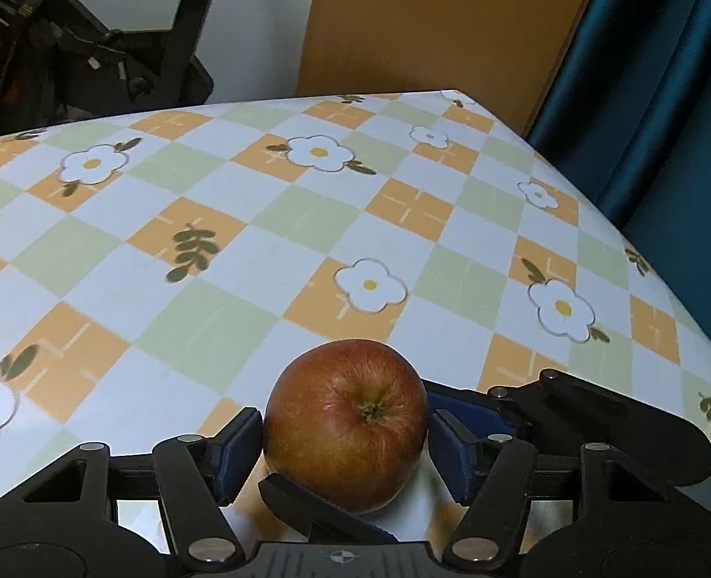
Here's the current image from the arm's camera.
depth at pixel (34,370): 17.5 centimetres.
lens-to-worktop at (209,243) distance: 25.5 centimetres.
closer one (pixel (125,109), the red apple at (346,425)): The red apple at (346,425).
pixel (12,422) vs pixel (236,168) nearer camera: Pixel (12,422).
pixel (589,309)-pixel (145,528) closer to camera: Pixel (145,528).
